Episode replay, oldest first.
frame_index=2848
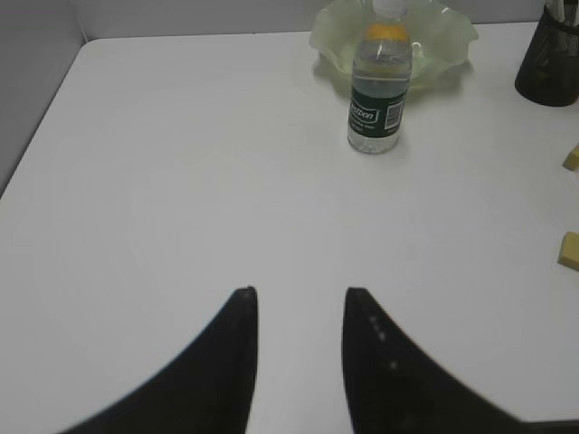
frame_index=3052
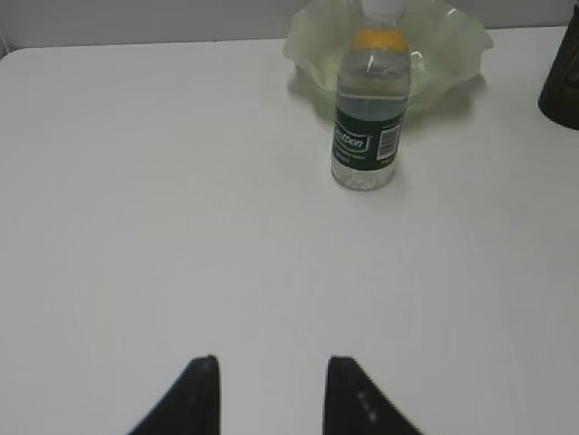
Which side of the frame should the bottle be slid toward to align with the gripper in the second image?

left

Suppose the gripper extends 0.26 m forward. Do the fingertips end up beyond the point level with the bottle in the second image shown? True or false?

false

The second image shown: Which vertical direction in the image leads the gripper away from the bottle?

down

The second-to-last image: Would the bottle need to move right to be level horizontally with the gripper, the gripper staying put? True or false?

false

